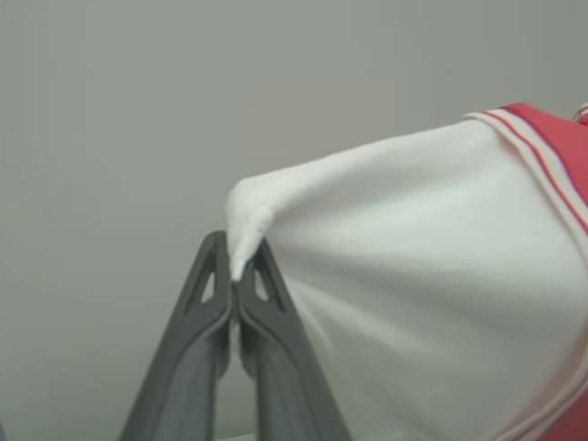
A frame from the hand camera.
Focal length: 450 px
the surface at (135, 217) range from camera - 22.6 inches.
range to the surface at (571, 9) - 24.6 inches.
the surface at (247, 137) distance to camera - 22.5 inches.
